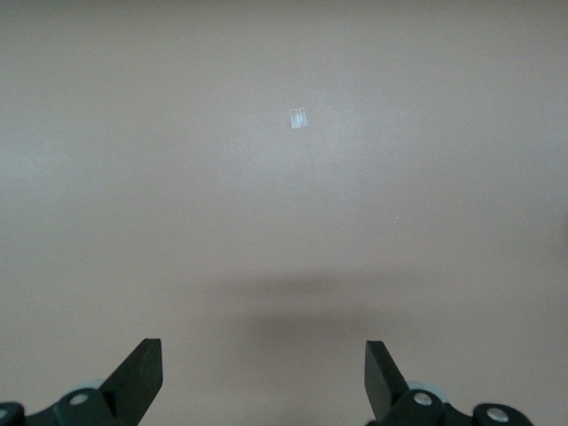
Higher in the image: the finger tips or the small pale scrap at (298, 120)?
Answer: The small pale scrap at (298, 120) is higher in the image.
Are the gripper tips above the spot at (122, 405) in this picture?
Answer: Yes.
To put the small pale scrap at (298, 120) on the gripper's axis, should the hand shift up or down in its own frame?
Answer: The gripper should go up.
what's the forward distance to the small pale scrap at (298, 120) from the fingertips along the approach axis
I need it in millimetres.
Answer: Approximately 394 millimetres.
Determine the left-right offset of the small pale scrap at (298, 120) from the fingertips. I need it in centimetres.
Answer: Estimate: 2.8 centimetres to the right.
